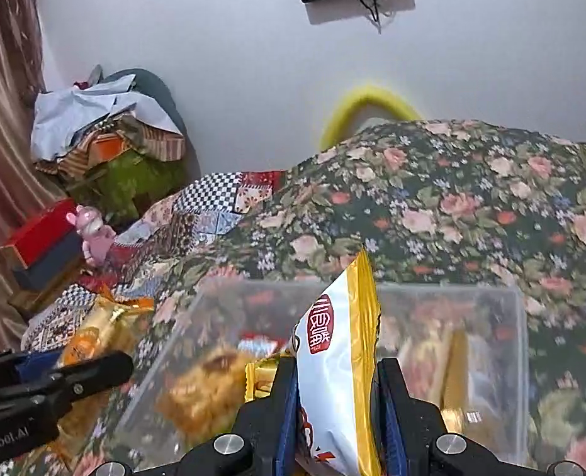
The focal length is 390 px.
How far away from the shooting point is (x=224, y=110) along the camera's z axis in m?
1.731

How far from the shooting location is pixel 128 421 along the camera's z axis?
23.7 centimetres

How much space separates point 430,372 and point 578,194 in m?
0.484

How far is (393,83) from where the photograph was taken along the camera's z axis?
1439 mm

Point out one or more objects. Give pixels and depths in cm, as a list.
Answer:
- orange pack [93,338]: 19.2 cm

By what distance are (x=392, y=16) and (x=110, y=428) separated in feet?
4.970

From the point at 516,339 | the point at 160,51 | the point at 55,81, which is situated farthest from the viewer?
the point at 55,81

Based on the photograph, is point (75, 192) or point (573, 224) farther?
point (75, 192)

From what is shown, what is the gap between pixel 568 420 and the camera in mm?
192

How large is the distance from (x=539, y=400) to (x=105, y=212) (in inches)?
68.86

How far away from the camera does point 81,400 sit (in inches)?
6.43

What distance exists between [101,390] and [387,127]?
736 mm

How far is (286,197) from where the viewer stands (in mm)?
724

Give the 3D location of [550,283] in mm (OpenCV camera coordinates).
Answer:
(305, 49, 388)

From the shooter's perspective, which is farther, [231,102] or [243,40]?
[231,102]

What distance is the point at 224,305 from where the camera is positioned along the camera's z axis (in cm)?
34.2

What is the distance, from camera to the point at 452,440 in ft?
0.234

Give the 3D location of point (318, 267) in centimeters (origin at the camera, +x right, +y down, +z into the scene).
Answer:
(3.2, 3.8, 49.6)
